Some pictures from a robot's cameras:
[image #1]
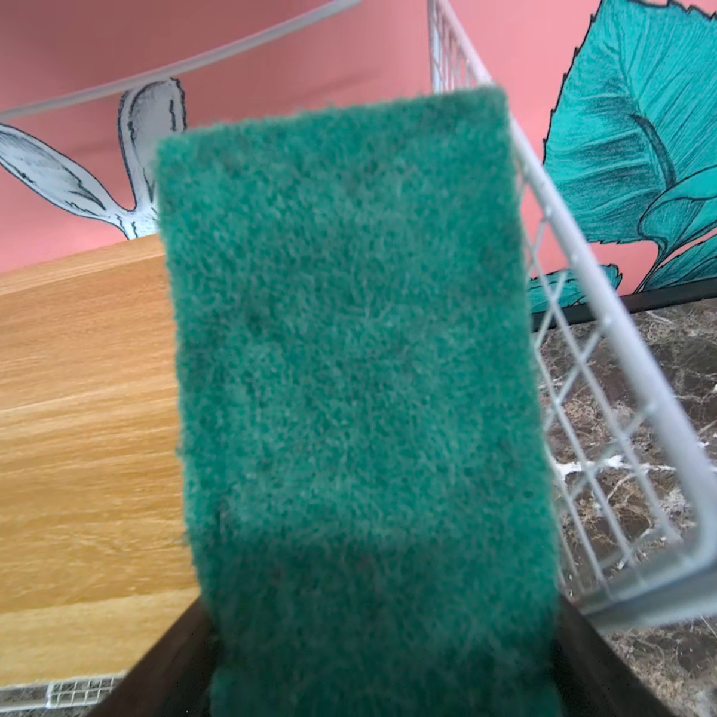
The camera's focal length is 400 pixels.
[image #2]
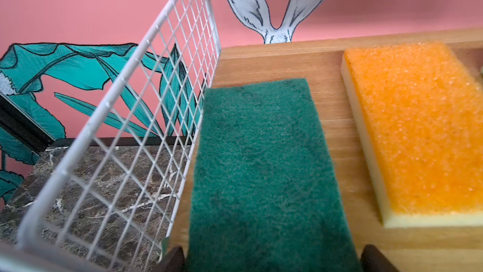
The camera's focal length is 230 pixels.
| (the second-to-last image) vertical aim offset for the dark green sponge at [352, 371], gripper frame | up 2.2 inches |
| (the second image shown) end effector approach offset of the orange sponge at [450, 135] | 1.6 inches |
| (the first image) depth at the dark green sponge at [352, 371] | 2.7 inches |
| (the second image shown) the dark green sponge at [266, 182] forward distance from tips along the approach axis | 1.0 inches |
